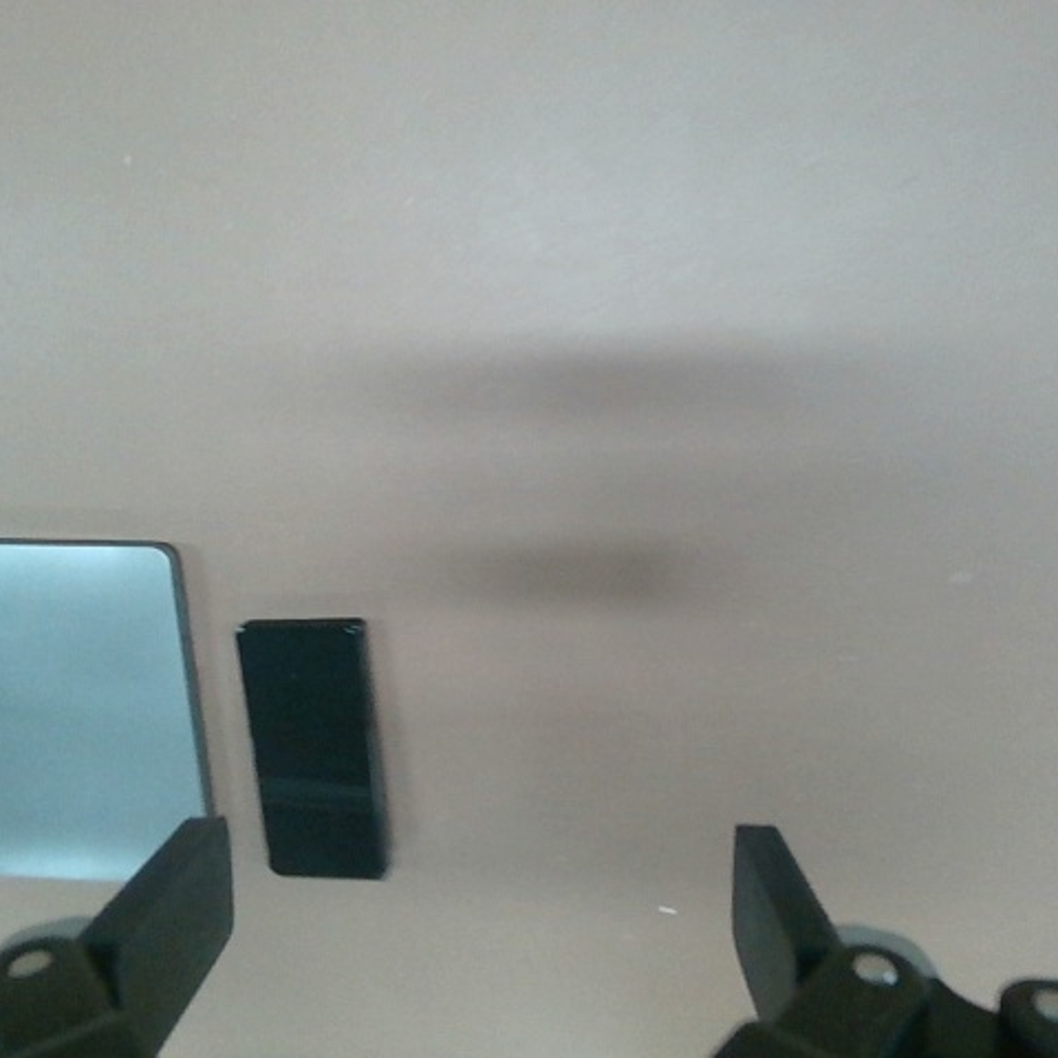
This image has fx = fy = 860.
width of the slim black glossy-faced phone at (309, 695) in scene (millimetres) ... 74
